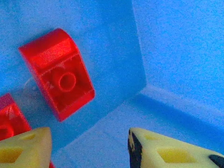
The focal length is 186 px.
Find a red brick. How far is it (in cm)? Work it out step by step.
Location: (58, 74)
Edge pixels: (42, 36), (80, 107)
Apparent size = sqrt((80 - 42)^2 + (107 - 36)^2) = 81 px
True size: about 5.6 cm
Depth = focal length * true size / apparent size = 186 * 5.6 / 81 = 12.9 cm
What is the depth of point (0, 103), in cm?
11.4
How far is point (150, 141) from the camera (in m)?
0.07
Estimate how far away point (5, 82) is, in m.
0.12
